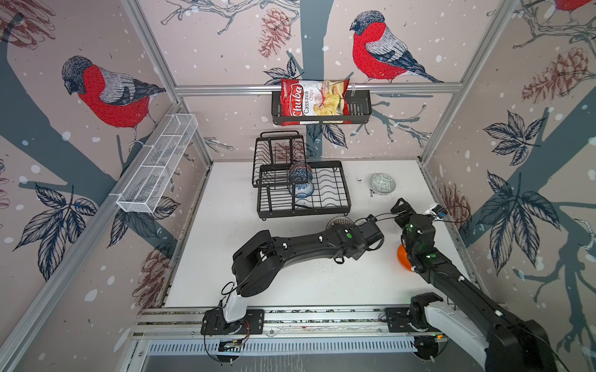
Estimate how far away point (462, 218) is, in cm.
98.6
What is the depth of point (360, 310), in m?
0.778
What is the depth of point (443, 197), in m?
1.127
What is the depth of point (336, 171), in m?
1.180
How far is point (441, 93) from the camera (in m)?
0.991
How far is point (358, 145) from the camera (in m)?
1.238
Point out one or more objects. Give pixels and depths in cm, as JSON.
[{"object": "blue triangle patterned bowl", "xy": [300, 172], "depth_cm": 112.5}, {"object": "red cassava chips bag", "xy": [303, 102], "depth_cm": 91.3}]
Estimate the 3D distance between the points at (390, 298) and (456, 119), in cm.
84.1
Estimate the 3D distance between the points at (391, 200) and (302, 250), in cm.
70.5
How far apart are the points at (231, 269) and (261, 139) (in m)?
0.606
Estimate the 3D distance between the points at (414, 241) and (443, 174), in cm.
63.9
